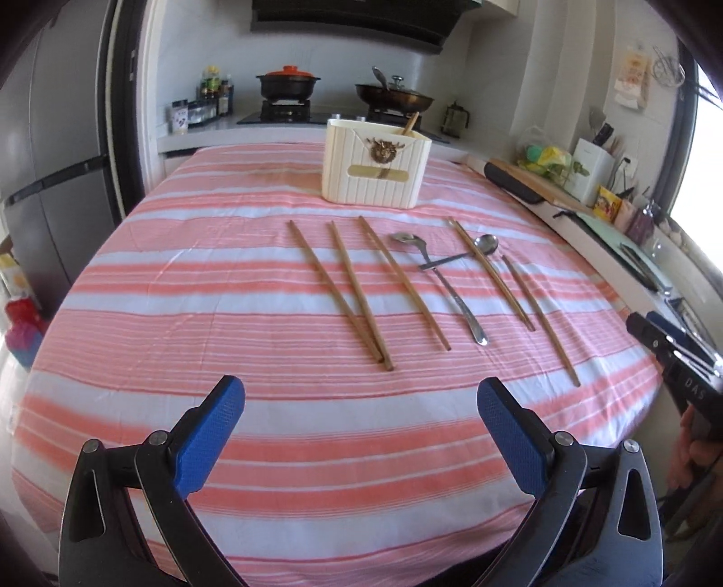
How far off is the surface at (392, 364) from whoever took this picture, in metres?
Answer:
0.210 m.
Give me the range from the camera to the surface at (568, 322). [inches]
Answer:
11.3 in.
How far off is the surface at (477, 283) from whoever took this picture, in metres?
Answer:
0.317 m.
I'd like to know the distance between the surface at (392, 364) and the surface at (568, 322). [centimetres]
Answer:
25.7 cm.
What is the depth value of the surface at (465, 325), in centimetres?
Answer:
25.8 cm.
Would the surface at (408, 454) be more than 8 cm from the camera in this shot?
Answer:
Yes.
